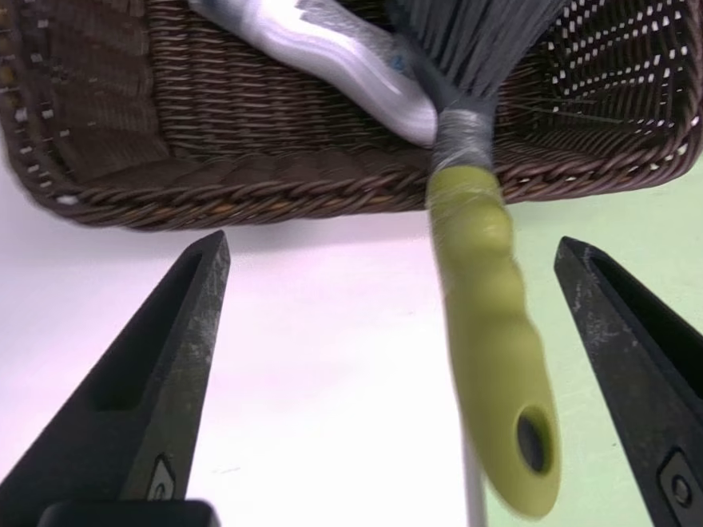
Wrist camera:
How far away from the viewer does the spot at pixel <106, 0> sit? Roughly is fine.
Answer:
About 261 mm
Depth of the spot at pixel <37, 307> from the viewer? Roughly is fine.
Answer:
About 299 mm
Give the depth of the spot at pixel <21, 221> relative to the camera. Roughly is fine.
Answer:
About 300 mm
Along the viewing direction, how far away is the spot at pixel <149, 328>? Roughly is fine.
Answer:
About 91 mm
Straight-line distance, the spot at pixel <599, 7> to the spot at pixel <106, 0>? Roughly is fine.
Answer:
About 253 mm
